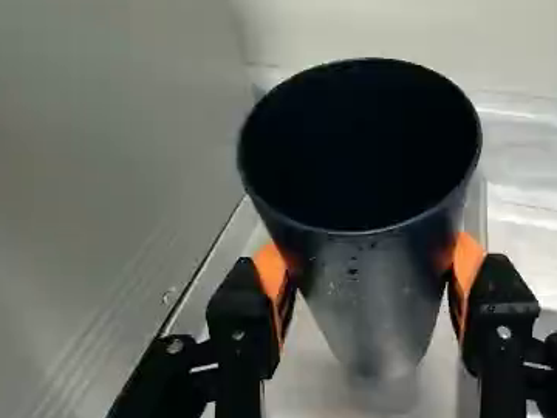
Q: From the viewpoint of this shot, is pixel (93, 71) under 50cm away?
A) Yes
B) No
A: A) Yes
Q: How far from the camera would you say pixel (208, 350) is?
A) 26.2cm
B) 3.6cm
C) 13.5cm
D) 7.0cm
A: C) 13.5cm
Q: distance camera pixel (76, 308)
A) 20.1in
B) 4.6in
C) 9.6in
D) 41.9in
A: C) 9.6in
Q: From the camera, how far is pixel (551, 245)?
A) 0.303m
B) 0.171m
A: A) 0.303m
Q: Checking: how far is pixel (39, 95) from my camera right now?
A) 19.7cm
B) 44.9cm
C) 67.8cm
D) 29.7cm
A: A) 19.7cm
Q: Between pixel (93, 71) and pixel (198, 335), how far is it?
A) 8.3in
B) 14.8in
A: A) 8.3in
